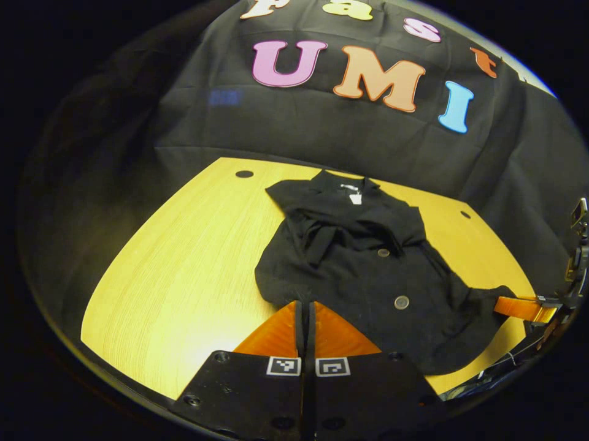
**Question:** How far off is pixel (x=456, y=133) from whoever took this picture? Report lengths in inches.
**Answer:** The depth is 20.5 inches.

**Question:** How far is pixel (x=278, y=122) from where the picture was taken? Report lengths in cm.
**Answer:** Around 66.6 centimeters.

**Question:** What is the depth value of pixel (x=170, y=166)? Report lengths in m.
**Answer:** The depth is 0.767 meters.

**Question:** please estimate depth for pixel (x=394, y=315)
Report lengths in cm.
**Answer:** Roughly 20.1 centimeters.

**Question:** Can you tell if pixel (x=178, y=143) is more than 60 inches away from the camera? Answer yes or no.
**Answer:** no

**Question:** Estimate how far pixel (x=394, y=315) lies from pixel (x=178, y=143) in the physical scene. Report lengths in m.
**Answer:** approx 0.993 meters

